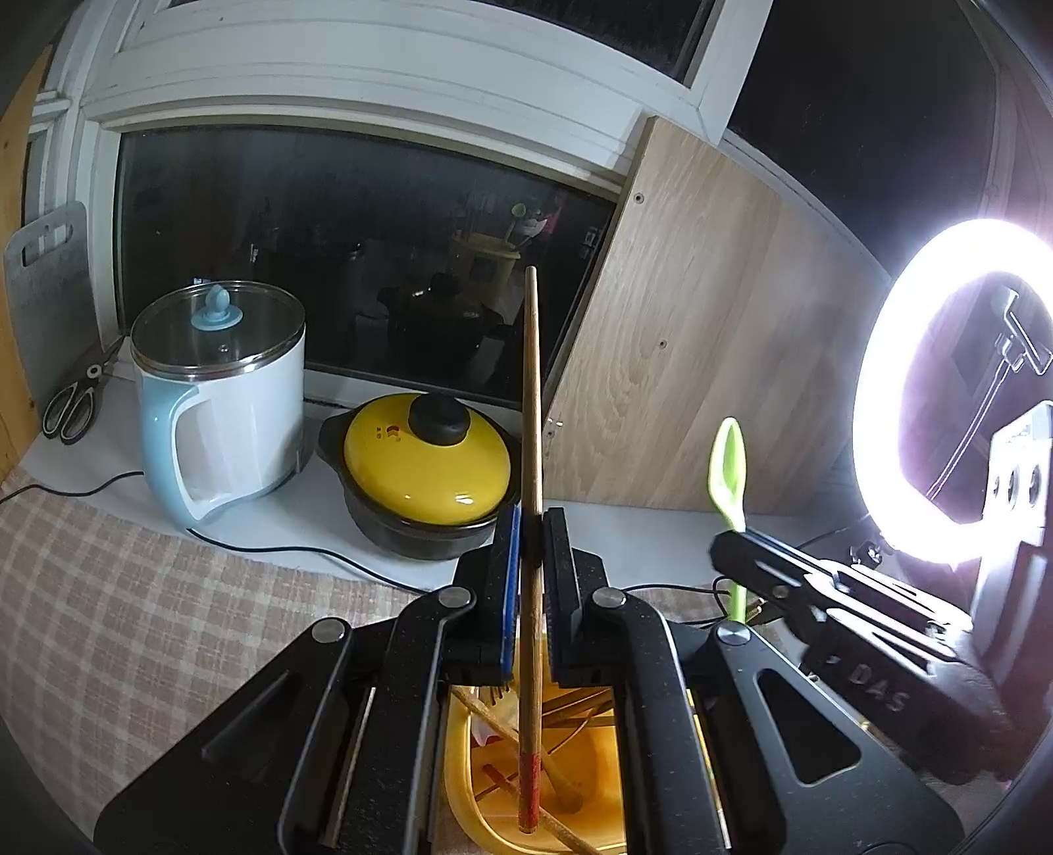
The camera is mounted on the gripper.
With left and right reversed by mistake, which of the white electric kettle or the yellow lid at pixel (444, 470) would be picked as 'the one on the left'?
the yellow lid
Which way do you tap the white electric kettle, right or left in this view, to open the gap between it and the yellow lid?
left
